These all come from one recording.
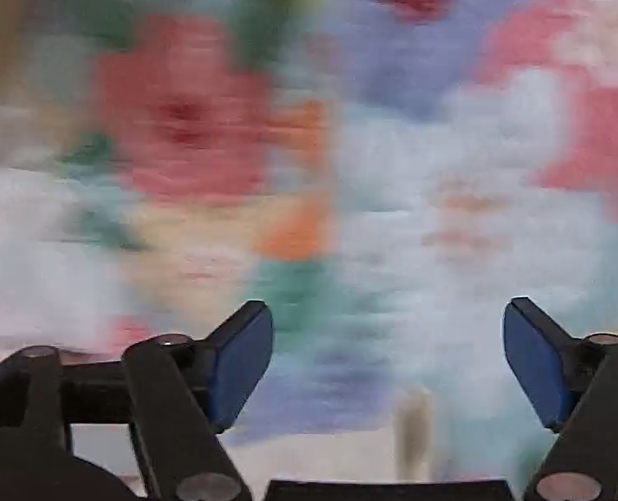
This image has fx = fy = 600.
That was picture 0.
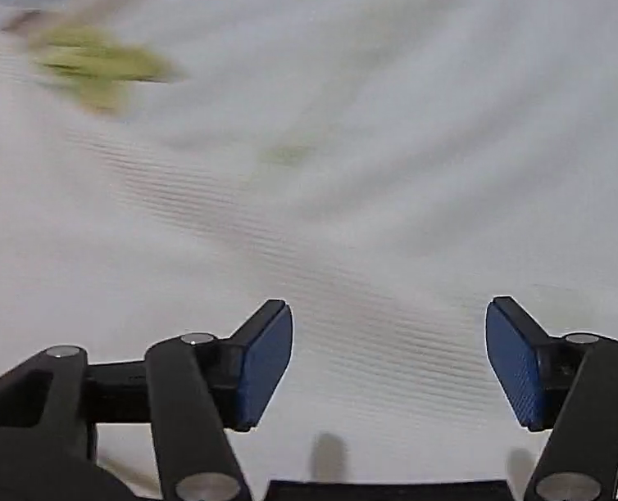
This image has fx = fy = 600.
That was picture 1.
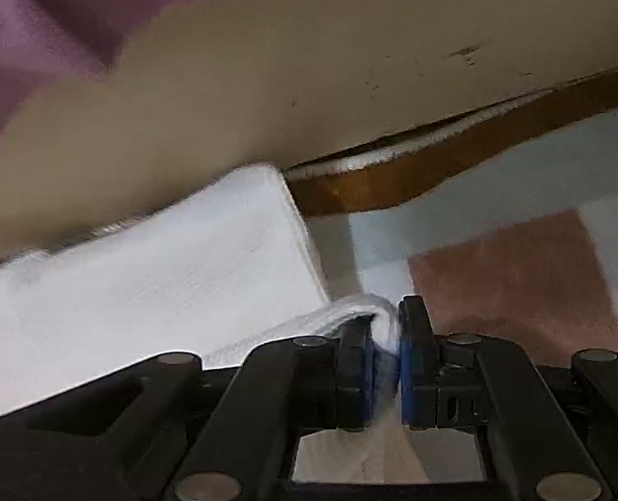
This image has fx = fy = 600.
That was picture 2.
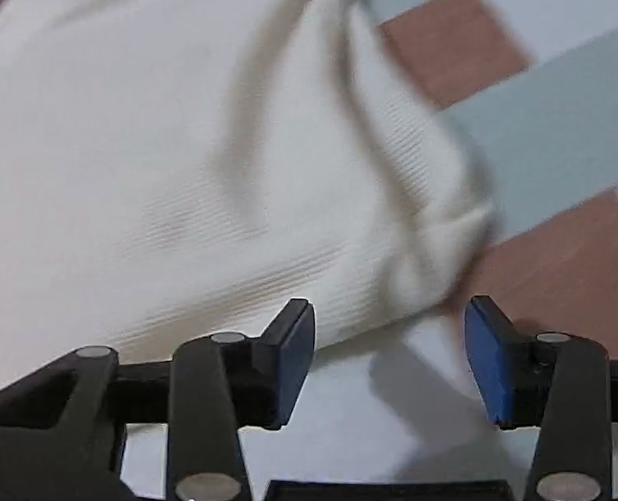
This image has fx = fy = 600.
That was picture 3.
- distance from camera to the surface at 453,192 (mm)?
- Approx. 210 mm.
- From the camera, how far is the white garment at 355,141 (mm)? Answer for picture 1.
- Approx. 341 mm.
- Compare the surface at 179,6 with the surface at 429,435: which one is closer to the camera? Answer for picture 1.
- The surface at 429,435.
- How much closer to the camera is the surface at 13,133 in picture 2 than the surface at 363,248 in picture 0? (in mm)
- 155 mm.
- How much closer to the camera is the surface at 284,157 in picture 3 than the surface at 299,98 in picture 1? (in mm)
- 121 mm.
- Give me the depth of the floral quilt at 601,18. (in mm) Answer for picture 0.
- Approx. 249 mm.
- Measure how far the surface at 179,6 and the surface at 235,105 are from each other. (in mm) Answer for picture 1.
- Approx. 163 mm.
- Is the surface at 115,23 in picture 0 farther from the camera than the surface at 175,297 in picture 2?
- Yes.
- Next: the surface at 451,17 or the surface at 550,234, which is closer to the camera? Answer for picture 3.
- The surface at 550,234.
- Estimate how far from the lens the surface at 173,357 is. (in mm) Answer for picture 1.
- Approx. 96 mm.
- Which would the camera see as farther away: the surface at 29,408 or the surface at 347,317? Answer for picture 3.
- The surface at 347,317.
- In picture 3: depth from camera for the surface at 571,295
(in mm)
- Approx. 175 mm.
